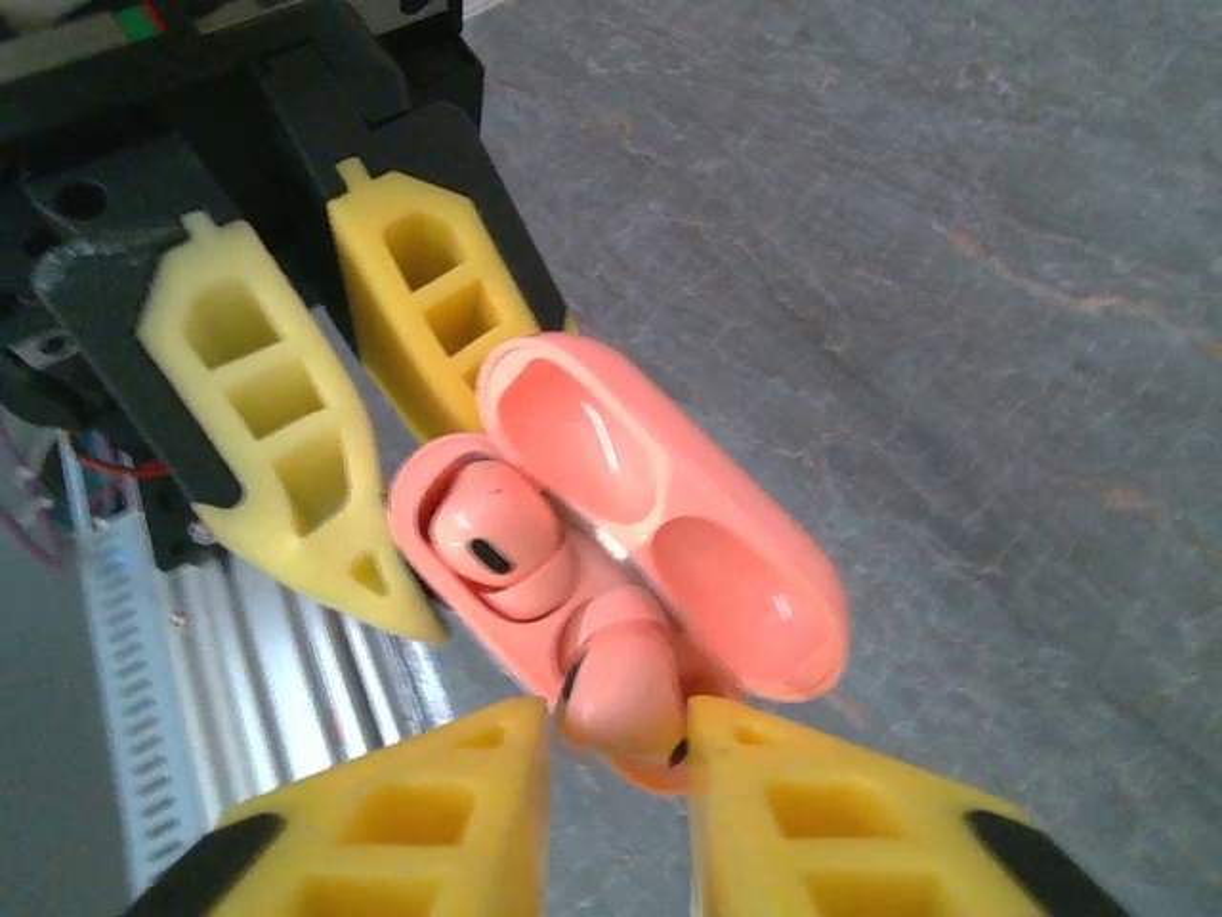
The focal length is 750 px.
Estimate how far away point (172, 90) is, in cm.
10.0
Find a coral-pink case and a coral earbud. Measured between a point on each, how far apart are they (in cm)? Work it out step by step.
Coral-pink case: pixel (663, 507), depth ≈ 9.4 cm
Coral earbud: pixel (493, 530), depth ≈ 9.6 cm
Difference in the image plane ≈ 2.2 cm
Depth difference = 9.6 - 9.4 = 0.2 cm
Straight-line distance = √(difference in the image plane² + depth difference²) = √(2.2² + 0.2²) = 2.2 cm
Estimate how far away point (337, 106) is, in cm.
10.7
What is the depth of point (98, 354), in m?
0.09
